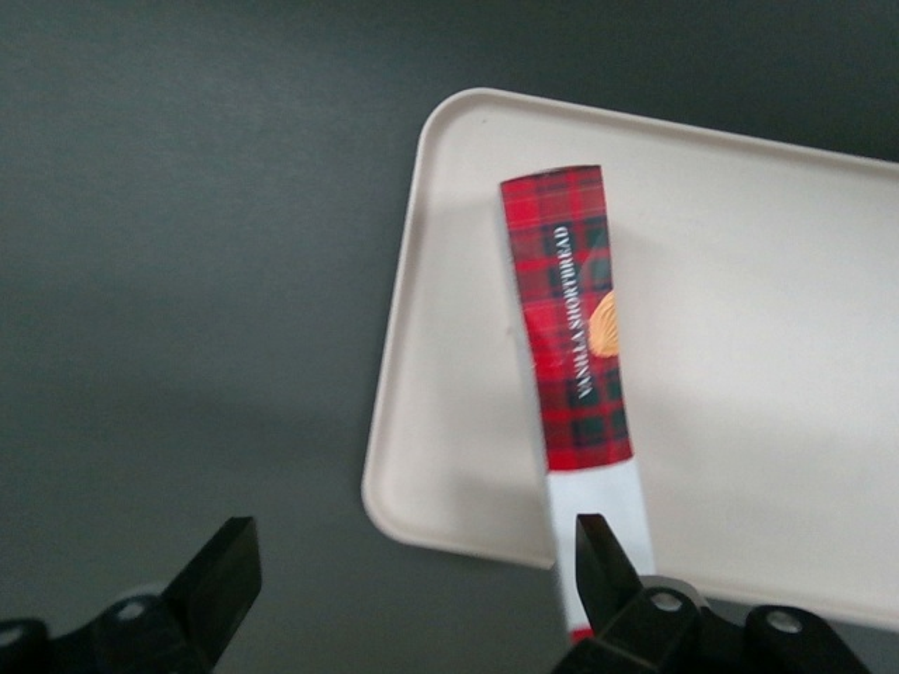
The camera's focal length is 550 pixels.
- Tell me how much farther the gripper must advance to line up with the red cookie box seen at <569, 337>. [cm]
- 10.7 cm in the pointing direction.
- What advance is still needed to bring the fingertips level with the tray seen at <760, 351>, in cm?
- It's 15.8 cm.
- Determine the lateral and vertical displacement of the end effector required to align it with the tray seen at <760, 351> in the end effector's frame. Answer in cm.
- It's 19.2 cm to the right and 2.2 cm up.
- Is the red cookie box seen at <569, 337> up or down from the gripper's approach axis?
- It's up in the gripper's frame.
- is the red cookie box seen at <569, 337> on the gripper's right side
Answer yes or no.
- yes
